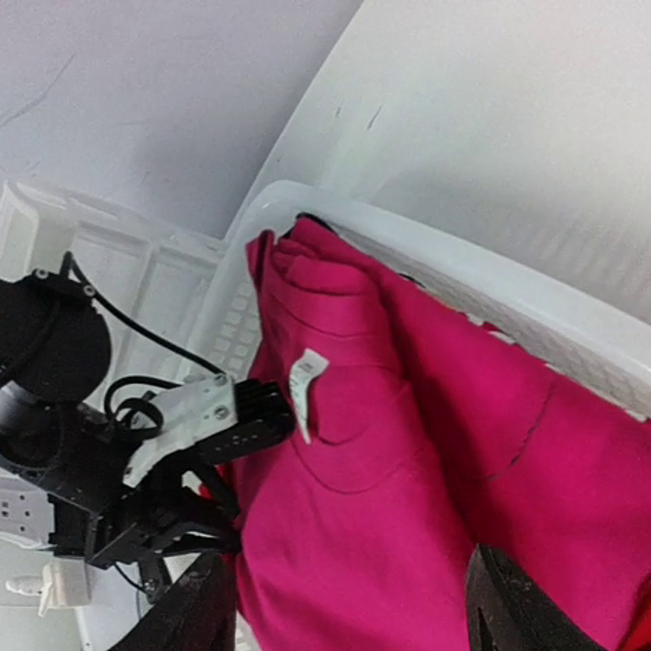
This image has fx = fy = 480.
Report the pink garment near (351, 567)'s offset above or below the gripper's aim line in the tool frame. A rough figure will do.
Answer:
The up/down offset of the pink garment near (351, 567) from the tool axis, in the end effector's frame, is 8 centimeters down.
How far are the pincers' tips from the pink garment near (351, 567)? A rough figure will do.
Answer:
The fingertips are 10 centimeters from the pink garment near (351, 567).
